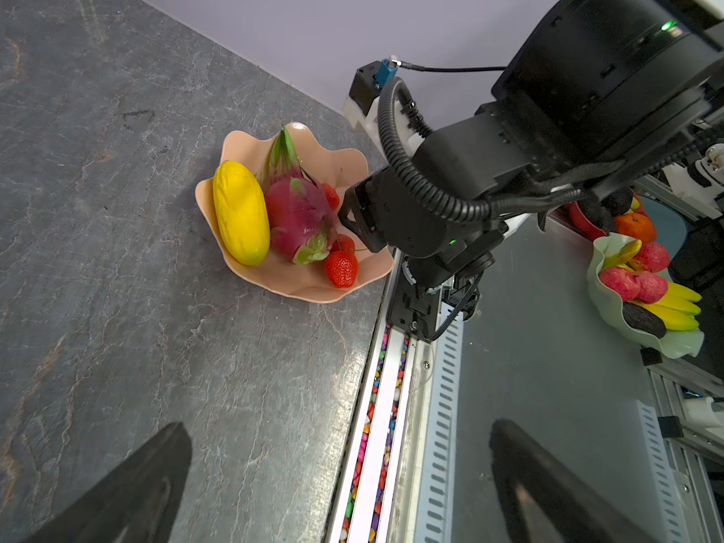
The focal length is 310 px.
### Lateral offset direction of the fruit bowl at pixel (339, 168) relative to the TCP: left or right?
right

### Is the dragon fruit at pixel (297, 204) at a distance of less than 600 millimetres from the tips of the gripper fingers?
yes

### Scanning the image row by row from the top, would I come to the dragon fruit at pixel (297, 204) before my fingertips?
yes

